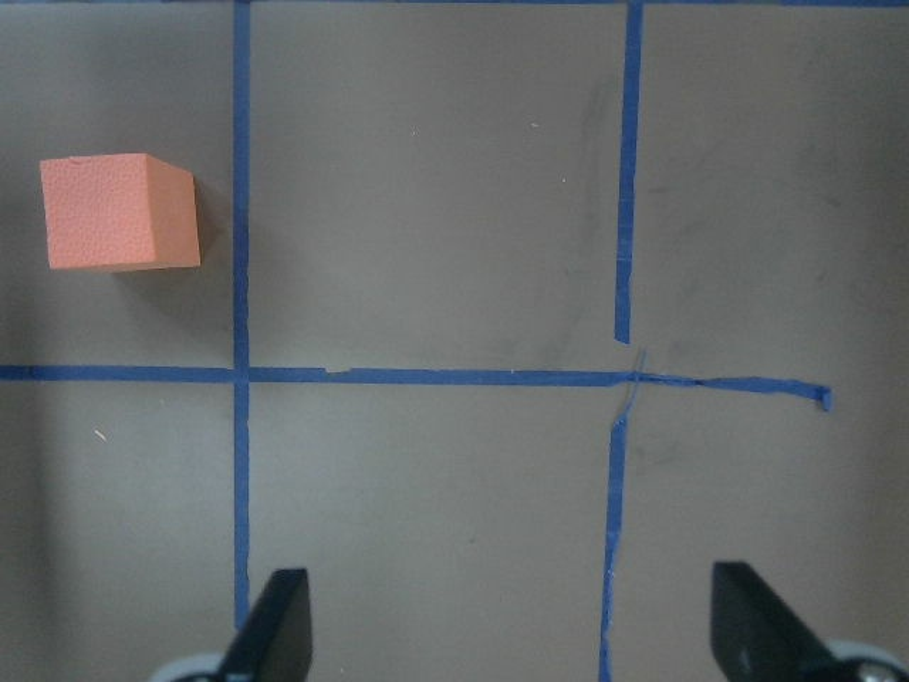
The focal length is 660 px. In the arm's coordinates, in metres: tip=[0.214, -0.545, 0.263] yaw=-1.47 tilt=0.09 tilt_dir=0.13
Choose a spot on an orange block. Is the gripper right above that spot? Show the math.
Orange block: pixel (118, 209)
Going straight down, the gripper lands at: (480, 425)
Offset right in the picture ~ -0.195 m
Offset up in the picture ~ 0.131 m
Picture right, in the arm's axes = (cos(yaw), sin(yaw)) = (cos(-1.47), sin(-1.47)) = (0.101, -0.995)
Picture up, in the arm's axes = (-sin(yaw), cos(yaw)) = (0.995, 0.101)
Move = offset right * picture right + offset up * picture up = -0.195 * (0.101, -0.995) + 0.131 * (0.995, 0.101) = (0.111, 0.207) m
Target = tip + move = (0.214, -0.545) + (0.111, 0.207) = (0.325, -0.338) m
Distance to move = sqrt(0.111**2 + 0.207**2) = 0.235 m
Lined up (within 0.02 m)? 0.235 >= 0.02, so no
